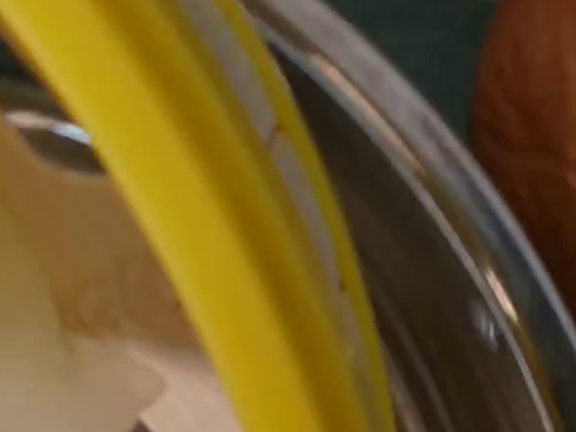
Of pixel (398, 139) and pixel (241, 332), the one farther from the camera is pixel (398, 139).
